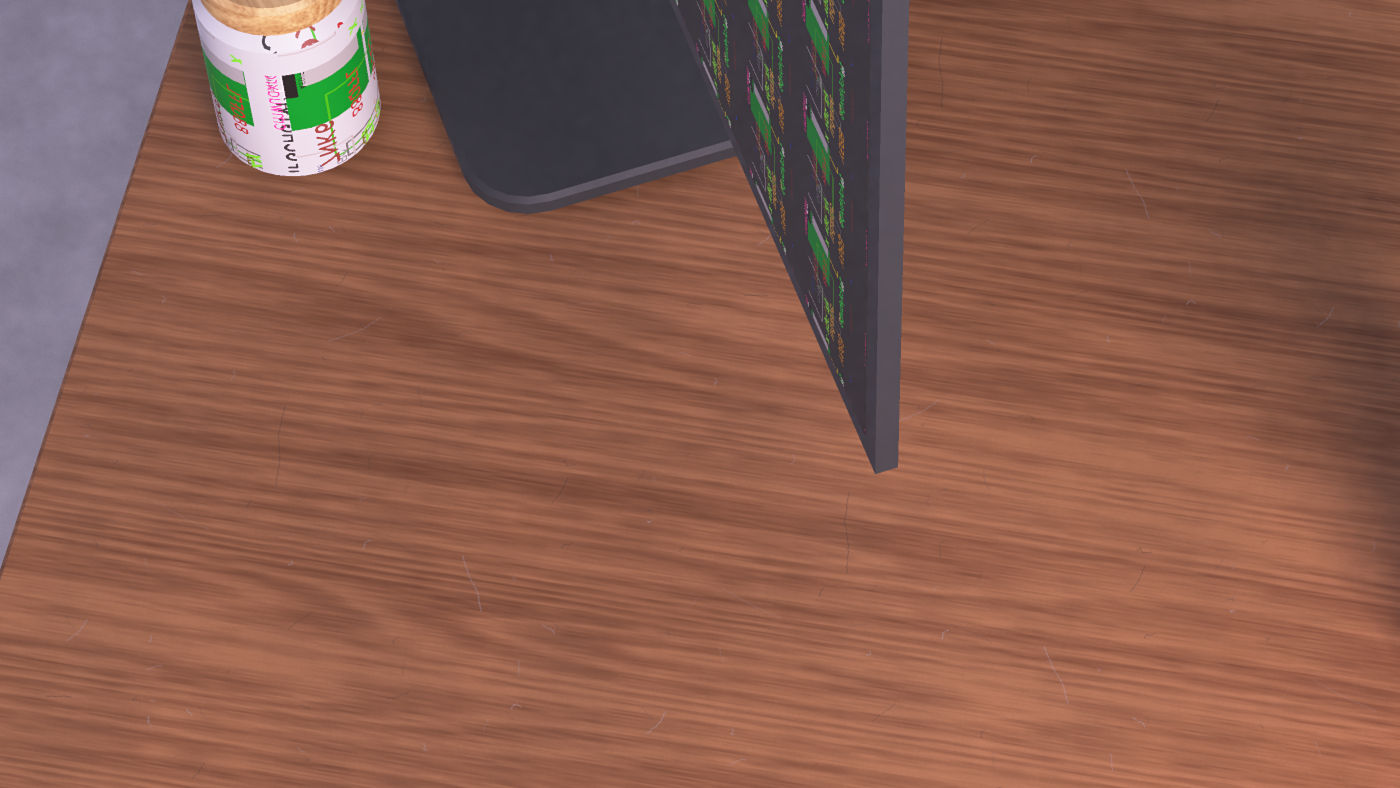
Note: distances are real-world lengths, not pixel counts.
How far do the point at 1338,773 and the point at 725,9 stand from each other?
0.325 metres

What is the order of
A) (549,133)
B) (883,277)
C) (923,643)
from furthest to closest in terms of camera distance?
(549,133)
(923,643)
(883,277)

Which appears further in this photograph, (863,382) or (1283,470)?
(1283,470)

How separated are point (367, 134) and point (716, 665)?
0.832 ft

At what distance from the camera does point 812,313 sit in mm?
1370

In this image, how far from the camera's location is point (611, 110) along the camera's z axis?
151.4 cm

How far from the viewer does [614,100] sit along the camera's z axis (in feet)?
4.975

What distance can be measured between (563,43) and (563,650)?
253 mm

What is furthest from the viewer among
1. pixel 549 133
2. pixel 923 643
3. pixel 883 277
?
pixel 549 133

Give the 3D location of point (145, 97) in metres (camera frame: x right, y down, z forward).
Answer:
(-0.358, -0.191, 2.659)

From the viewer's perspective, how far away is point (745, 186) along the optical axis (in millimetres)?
1506

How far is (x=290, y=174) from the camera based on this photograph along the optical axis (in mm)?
1506

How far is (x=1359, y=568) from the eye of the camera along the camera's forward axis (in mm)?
1412

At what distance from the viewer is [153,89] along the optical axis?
2.663 meters

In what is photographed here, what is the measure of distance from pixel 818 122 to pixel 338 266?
28.1 centimetres

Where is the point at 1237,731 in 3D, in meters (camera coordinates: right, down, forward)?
(0.180, 0.113, 1.379)

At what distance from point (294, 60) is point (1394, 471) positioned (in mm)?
411

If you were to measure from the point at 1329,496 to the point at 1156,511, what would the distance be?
2.38 inches

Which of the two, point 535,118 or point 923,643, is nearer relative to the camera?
point 923,643

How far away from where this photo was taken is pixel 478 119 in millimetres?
1513

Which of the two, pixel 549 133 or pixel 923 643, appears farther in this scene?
pixel 549 133

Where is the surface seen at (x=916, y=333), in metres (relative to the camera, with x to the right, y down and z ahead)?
(0.077, -0.022, 1.469)

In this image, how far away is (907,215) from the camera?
1.497 m
